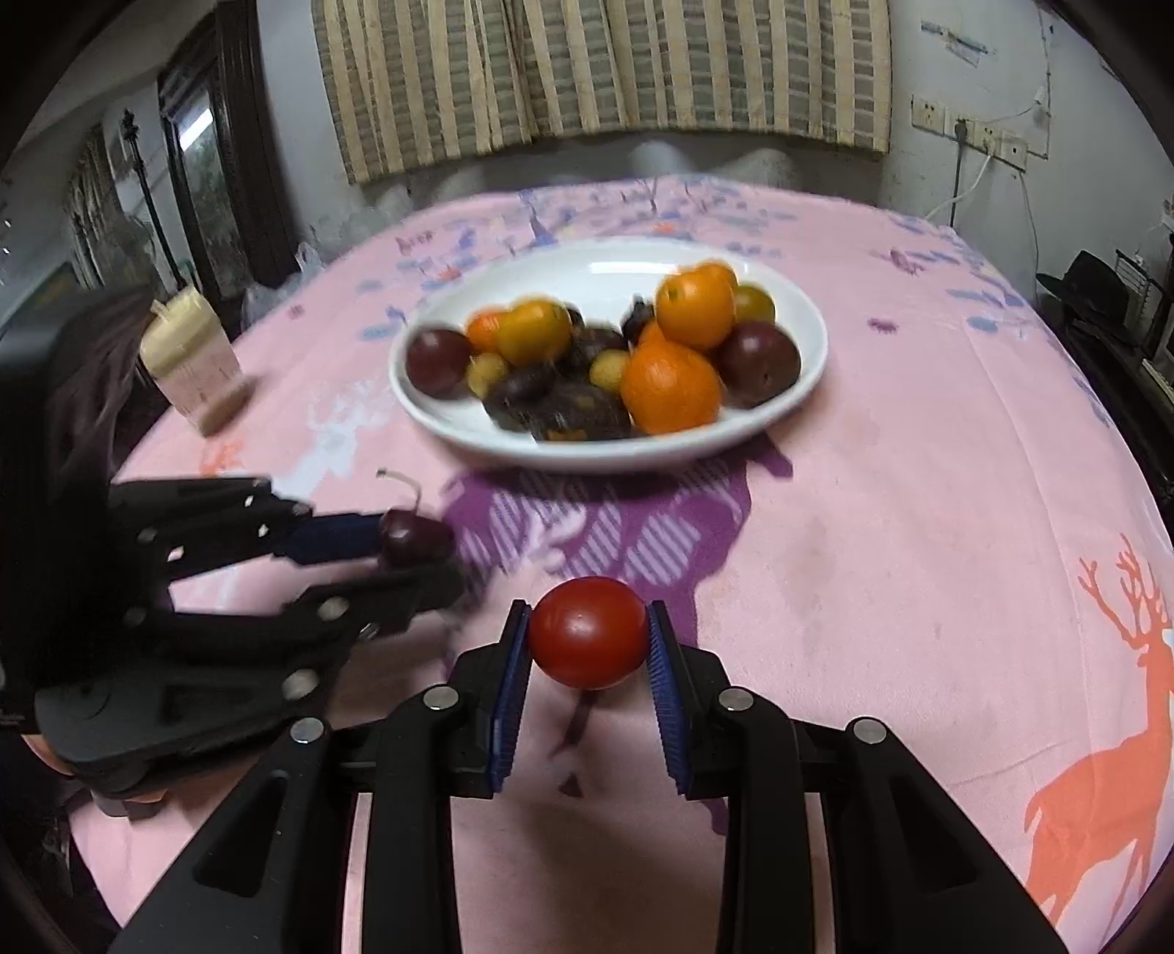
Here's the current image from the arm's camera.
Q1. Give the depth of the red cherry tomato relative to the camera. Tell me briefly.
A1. Looks like 103 millimetres.

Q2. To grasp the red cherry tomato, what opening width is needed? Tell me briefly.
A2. Best guess: 30 millimetres.

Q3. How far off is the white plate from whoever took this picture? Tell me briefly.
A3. I'd say 323 millimetres.

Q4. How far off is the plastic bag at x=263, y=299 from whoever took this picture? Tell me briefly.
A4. The camera is 948 millimetres from the plastic bag at x=263, y=299.

